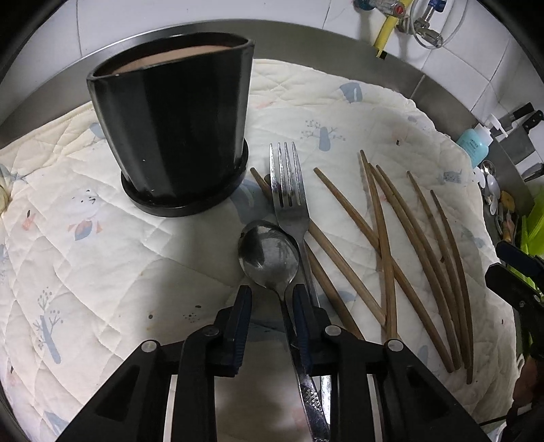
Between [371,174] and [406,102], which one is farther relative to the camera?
[406,102]

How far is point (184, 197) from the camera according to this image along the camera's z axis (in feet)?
0.445

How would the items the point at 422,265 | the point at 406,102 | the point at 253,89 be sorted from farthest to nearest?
1. the point at 406,102
2. the point at 253,89
3. the point at 422,265

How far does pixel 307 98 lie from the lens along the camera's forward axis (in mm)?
242

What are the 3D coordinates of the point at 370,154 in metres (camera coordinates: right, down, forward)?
(0.116, -0.097, 0.217)

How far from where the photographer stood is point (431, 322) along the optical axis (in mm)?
132

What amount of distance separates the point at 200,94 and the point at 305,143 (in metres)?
0.148

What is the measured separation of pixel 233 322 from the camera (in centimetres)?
8.7

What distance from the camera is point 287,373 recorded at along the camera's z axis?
0.110 metres

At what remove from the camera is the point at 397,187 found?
0.659ft

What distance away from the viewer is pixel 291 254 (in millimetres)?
141

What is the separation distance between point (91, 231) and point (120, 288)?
0.201 feet

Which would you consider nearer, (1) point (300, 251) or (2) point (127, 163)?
(2) point (127, 163)

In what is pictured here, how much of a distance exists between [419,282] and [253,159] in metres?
0.188

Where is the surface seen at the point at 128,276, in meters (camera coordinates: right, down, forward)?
(-0.100, 0.028, 0.119)

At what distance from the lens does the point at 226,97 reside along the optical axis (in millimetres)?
90

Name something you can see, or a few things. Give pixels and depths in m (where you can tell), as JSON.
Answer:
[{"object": "spoon", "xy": [269, 253], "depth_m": 0.140}, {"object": "cloth", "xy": [85, 258]}, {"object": "black pot", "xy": [173, 119], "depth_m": 0.081}]

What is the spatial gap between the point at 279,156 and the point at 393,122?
26.7cm
